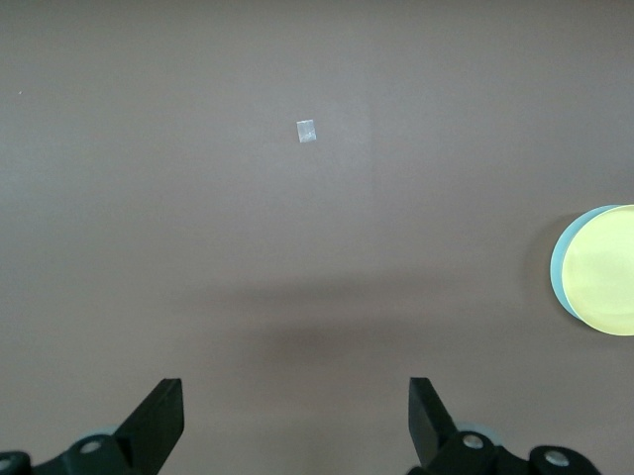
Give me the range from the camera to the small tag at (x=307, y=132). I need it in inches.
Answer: 21.5 inches
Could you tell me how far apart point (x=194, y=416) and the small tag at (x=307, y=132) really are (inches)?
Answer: 18.8 inches
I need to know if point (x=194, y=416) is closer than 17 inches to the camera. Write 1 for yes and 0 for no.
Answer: 0
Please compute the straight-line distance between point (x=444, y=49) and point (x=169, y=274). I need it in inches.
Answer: 20.1 inches
